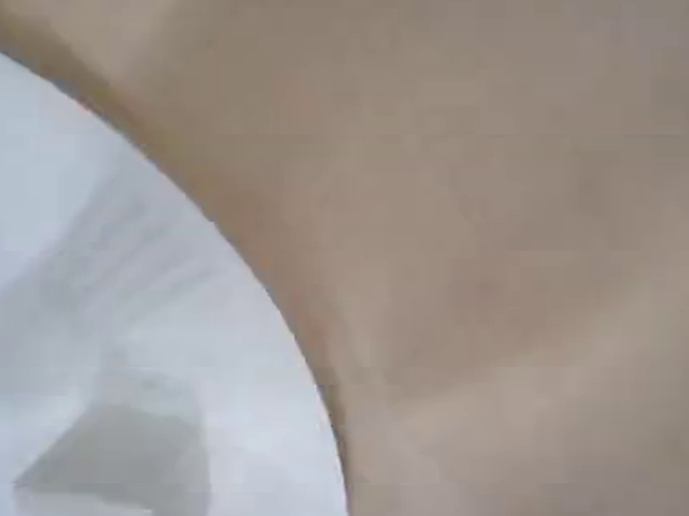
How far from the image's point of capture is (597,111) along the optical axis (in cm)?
10.3

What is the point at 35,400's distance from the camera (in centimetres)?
10.8

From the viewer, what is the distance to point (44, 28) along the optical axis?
3.53 inches

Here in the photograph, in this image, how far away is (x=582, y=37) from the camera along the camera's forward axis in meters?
0.099

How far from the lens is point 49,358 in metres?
0.105

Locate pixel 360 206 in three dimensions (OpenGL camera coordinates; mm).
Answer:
(2, 8, -104)

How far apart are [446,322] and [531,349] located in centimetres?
1.6

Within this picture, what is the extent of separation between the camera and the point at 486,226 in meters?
0.107

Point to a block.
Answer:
[97,507]

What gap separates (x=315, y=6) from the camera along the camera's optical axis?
9.3 cm

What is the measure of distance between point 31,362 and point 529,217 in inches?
3.44

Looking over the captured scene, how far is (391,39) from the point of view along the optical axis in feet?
0.315

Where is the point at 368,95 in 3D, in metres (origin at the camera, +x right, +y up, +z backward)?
(0.003, 0.023, -0.098)

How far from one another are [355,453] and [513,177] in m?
0.057

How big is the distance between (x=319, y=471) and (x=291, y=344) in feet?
0.090
